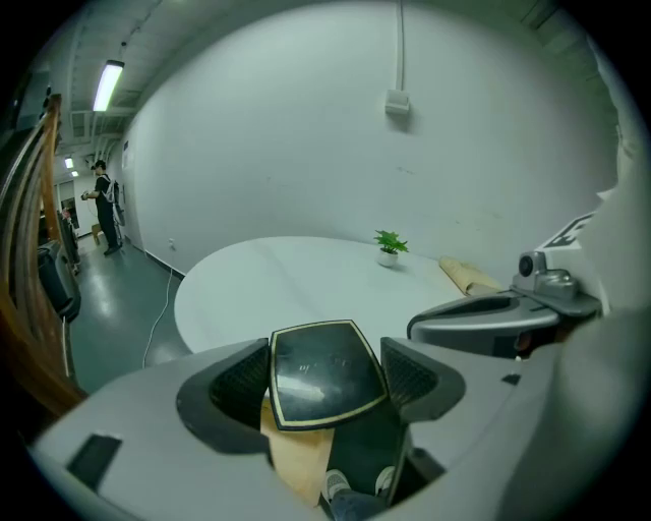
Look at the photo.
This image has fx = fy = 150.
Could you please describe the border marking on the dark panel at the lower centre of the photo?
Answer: The dark panel has a thin, pale yellowish line running around its edge.
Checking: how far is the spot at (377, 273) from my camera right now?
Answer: ~40.3 cm.
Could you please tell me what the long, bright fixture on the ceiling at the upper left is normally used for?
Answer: Lighting the room.
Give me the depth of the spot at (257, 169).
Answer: ~66.7 cm.
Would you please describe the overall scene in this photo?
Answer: This is a wide, fisheye-style view of an indoor space with pale walls and a greenish floor, with parts of a grey device in the foreground. A white table with a rounded edge stands against the wall, holding a small green plant in a white pot. On the left, a person in dark clothing stands further back beneath ceiling lights.
